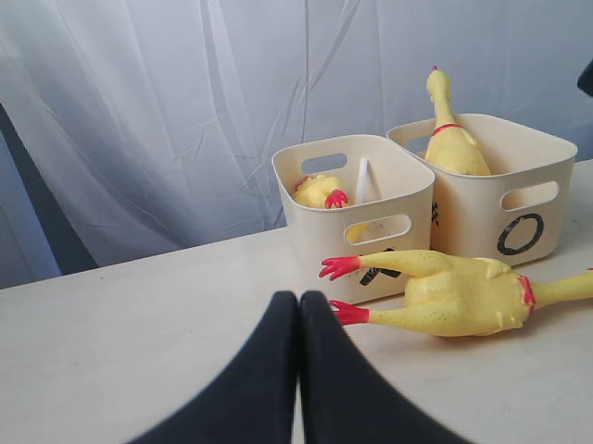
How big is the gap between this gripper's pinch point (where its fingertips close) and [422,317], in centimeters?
37.1

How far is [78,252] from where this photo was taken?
3.430 feet

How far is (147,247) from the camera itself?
1.044m

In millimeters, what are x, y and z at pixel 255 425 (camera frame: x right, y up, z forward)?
(-5, -30, 62)

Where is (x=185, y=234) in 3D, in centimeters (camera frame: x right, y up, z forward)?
(-23.7, -7.2, 98.7)

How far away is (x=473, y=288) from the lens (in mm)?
484

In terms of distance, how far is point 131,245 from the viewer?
1040 mm

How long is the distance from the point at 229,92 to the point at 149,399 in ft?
1.729

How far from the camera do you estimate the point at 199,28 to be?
763mm

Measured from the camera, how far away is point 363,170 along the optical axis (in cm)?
73.8

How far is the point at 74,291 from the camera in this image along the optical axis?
68.3 cm

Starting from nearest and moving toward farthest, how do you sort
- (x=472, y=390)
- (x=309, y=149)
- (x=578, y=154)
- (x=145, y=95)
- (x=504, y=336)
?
(x=472, y=390), (x=504, y=336), (x=309, y=149), (x=145, y=95), (x=578, y=154)

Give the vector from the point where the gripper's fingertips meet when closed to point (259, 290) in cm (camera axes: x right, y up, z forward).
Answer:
(-5.0, -9.1, 50.5)

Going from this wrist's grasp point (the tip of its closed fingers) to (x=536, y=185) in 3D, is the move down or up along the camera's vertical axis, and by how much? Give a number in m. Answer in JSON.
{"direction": "up", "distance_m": 0.050}

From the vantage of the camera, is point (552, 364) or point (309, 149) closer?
point (552, 364)

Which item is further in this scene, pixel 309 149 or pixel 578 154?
pixel 578 154

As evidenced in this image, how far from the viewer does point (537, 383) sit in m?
0.436

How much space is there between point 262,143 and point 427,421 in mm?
827

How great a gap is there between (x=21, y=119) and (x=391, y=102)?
27.43 inches

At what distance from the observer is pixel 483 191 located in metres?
0.523

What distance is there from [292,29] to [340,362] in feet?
2.547

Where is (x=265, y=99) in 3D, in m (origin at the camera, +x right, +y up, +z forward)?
(-0.054, 0.187, 0.833)

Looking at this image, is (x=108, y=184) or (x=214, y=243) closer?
(x=214, y=243)

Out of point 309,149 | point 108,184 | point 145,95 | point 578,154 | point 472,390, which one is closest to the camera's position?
point 472,390

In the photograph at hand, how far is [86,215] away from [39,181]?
0.111 meters

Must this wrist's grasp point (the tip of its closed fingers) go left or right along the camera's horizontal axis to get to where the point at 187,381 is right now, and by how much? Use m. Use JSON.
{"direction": "left", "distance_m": 0.117}

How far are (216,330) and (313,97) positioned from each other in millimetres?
473
